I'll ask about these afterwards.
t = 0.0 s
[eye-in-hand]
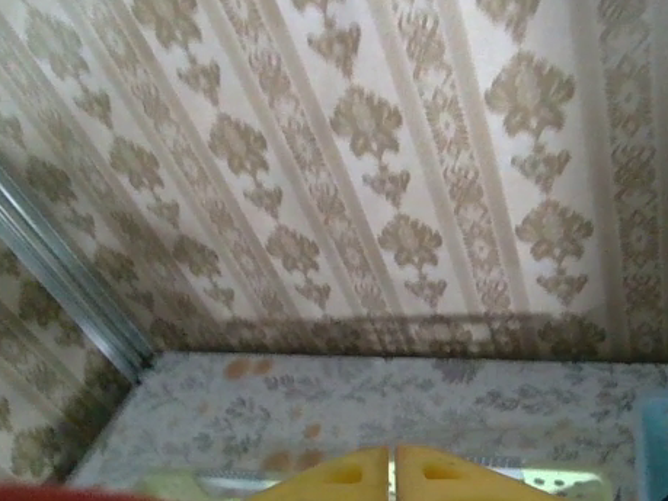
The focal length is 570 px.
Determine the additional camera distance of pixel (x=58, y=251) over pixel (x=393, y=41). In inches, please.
13.4 inches.
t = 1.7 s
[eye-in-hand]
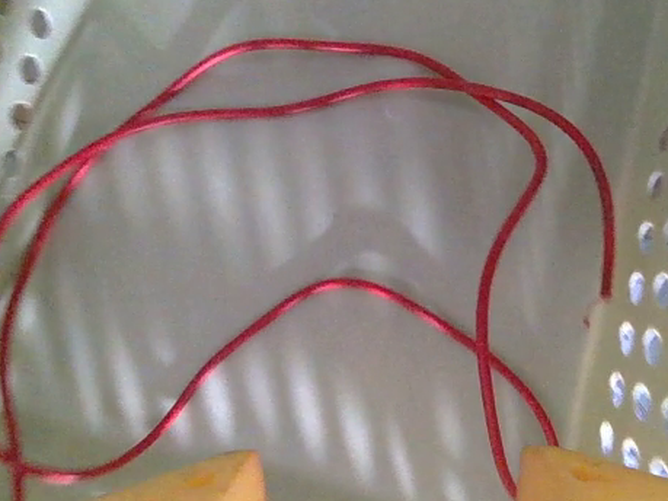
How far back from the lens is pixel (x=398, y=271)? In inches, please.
7.2 inches.
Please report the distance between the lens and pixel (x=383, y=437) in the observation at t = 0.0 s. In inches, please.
23.3 inches.
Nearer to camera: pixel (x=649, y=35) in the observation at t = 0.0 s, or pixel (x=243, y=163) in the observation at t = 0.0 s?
Pixel (x=649, y=35) in the observation at t = 0.0 s.
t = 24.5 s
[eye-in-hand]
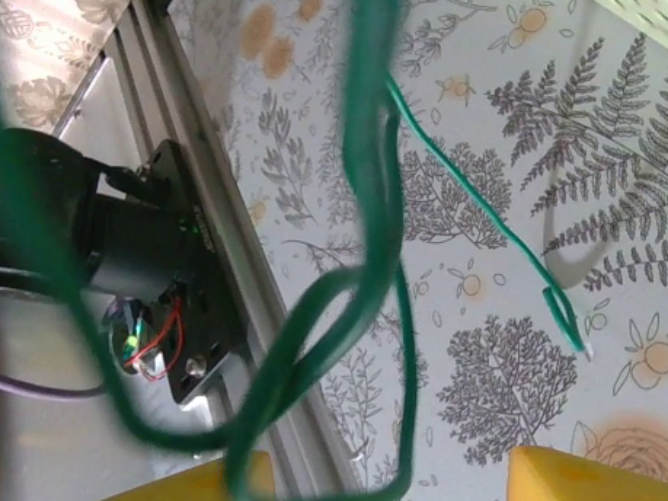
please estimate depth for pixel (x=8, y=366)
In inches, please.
24.5 inches.
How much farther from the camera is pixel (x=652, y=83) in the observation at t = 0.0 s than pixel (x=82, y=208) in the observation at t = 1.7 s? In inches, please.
7.4 inches.
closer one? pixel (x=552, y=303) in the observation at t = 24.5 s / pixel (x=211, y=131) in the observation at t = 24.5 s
Pixel (x=552, y=303) in the observation at t = 24.5 s.
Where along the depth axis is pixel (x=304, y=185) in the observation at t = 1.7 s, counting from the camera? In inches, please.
7.5 inches.
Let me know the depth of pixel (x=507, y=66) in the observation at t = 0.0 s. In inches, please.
16.5 inches.
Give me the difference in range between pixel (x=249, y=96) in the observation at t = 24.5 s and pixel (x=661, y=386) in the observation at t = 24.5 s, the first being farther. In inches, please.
8.4 inches.
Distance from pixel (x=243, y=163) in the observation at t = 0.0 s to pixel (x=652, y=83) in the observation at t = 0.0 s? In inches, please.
14.7 inches.
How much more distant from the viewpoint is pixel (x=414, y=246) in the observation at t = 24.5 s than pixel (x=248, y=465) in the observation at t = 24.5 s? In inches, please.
7.3 inches.
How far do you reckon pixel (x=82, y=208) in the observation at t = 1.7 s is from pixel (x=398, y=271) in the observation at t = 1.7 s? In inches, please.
4.3 inches.
